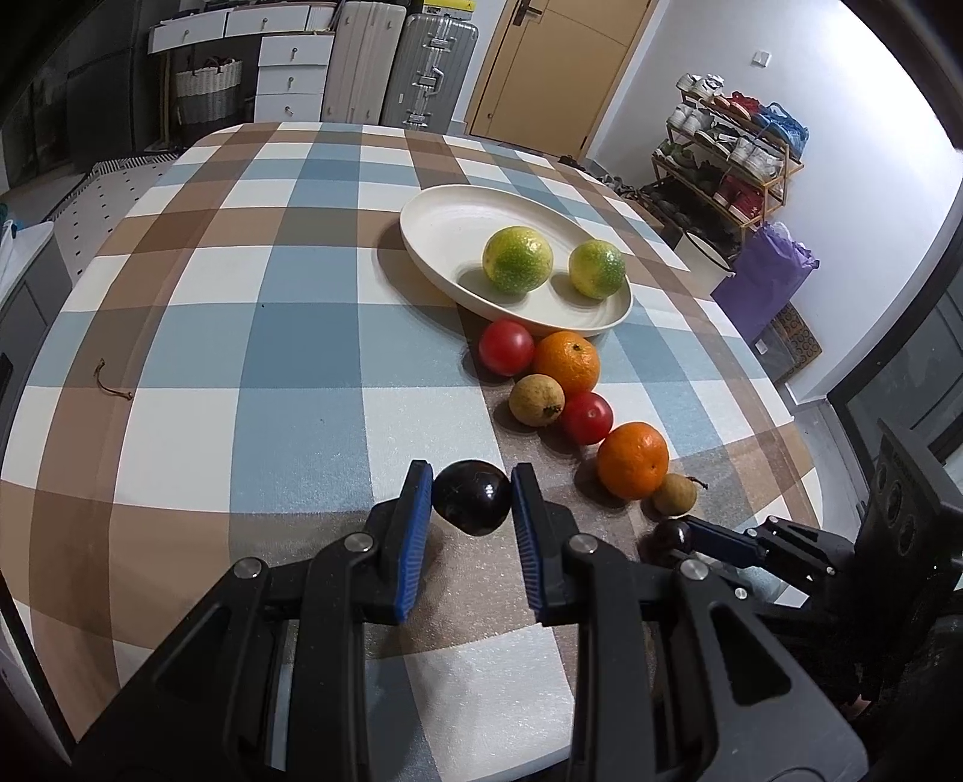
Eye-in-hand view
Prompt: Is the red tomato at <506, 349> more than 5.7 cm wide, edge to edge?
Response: No

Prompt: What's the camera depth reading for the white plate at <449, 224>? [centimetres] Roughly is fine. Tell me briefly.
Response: Estimated at 37 cm.

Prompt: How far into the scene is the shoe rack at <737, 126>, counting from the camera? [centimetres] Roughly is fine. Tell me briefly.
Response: Looks like 125 cm.

